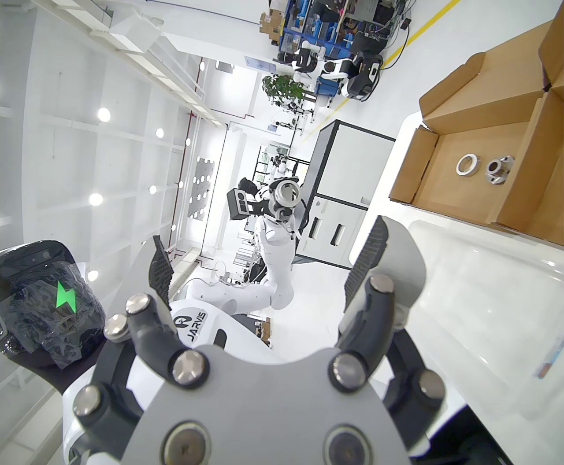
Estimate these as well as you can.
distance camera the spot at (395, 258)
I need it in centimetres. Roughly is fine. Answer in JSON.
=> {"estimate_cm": 9}
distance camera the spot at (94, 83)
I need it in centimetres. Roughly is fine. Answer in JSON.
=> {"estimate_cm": 298}
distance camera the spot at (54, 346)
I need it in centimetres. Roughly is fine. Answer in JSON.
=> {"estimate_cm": 31}
